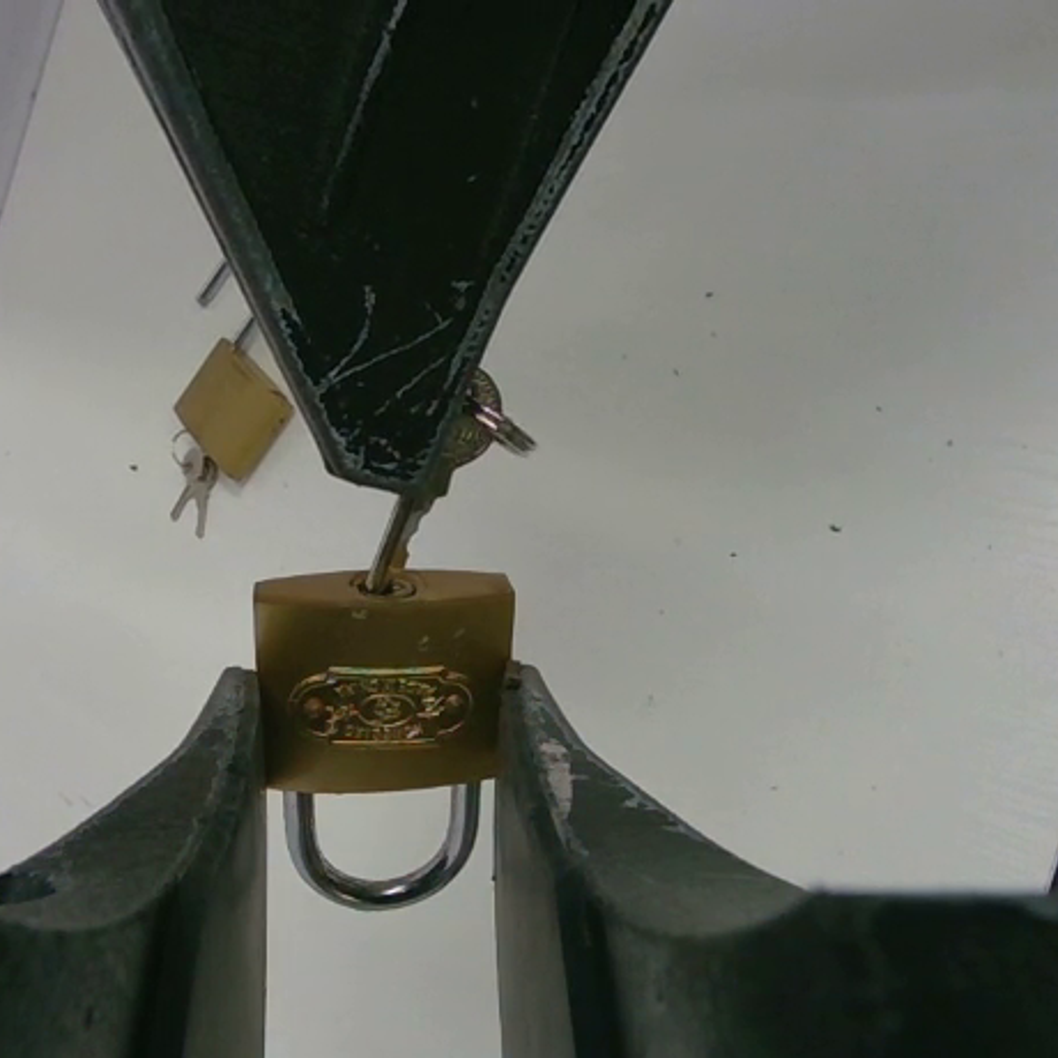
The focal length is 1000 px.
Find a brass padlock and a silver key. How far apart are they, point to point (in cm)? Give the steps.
Brass padlock: at (378, 665), depth: about 13.8 cm
Silver key: at (203, 472), depth: about 55.1 cm
Gap across the image: about 12.4 cm
Depth gap = 55.1 - 13.8 = 41.3 cm
Straight-line distance = sqrt(gap across the image^2 + depth gap^2) = sqrt(12.4^2 + 41.3^2) = 43.1 cm
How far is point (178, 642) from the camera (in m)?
0.547
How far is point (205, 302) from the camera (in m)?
0.574
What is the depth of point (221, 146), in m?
0.103
